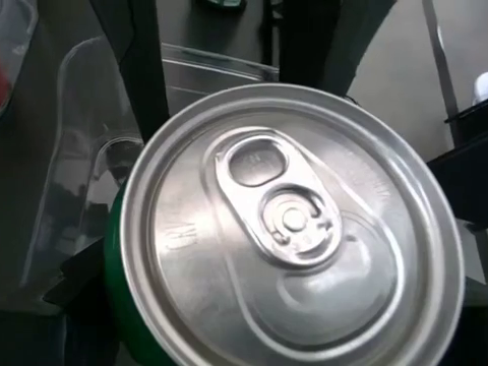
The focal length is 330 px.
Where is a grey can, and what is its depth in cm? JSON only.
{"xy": [292, 257], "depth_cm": 5.5}
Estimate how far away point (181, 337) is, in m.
0.054
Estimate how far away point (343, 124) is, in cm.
6.8
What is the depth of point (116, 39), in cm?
8.7
